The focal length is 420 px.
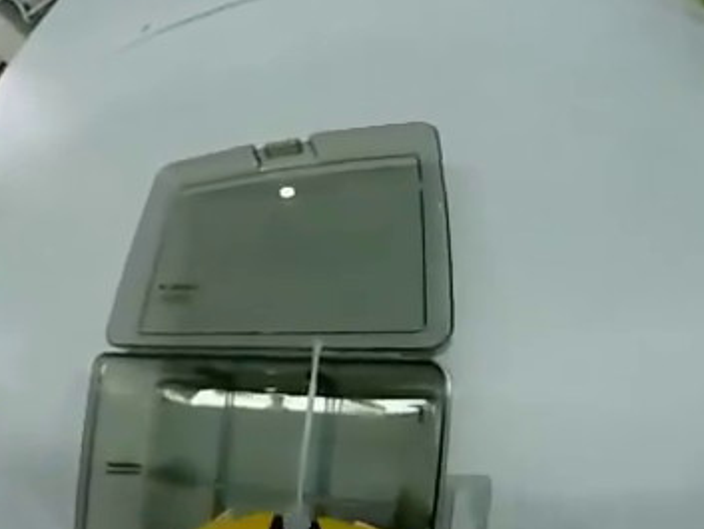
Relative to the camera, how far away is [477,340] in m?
0.182

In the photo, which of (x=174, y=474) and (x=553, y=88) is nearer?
(x=174, y=474)

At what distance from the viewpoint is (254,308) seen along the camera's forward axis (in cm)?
18.4

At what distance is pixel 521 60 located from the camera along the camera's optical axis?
0.809ft

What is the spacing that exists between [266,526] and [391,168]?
0.535 feet

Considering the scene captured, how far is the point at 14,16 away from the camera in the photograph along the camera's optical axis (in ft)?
6.958

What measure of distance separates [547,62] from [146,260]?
0.280 metres

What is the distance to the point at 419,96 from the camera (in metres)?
0.249

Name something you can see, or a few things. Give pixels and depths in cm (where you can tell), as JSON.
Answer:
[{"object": "tray", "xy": [136, 460], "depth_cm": 18.2}, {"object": "divider", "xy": [312, 410]}]

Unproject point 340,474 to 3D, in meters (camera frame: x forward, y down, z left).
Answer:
(0.168, 0.090, 0.004)

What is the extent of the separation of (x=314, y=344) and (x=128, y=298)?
0.106 metres

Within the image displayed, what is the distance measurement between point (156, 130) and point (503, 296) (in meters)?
0.280

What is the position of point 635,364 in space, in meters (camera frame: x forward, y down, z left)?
(0.159, 0.039, -0.132)

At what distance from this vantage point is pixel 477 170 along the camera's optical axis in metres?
0.218

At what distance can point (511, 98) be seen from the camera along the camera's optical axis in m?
0.234

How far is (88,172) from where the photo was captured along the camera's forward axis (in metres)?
0.309
